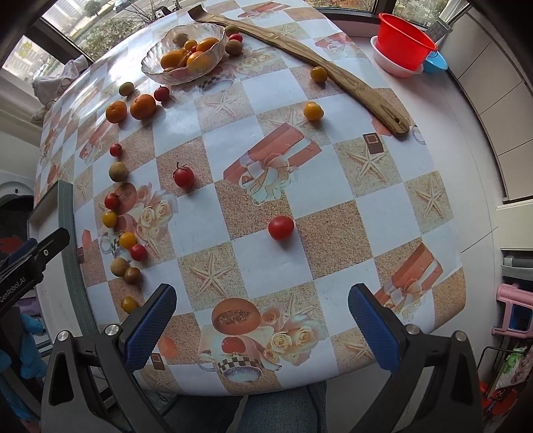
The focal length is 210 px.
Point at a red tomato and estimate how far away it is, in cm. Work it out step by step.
Position in the image: (280, 226)
Edge pixels: (269, 233), (293, 221)
Span in pixels = √((293 - 269)² + (233 - 221)²) = 27 px
True span ≈ 2.4 cm
Depth = focal length × true span / span in pixels = 210 × 2.4 / 27 = 18.7 cm
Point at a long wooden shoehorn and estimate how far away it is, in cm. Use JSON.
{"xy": [346, 80], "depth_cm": 18.8}
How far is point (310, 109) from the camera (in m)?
0.186
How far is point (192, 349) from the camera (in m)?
0.199
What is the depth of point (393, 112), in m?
0.179
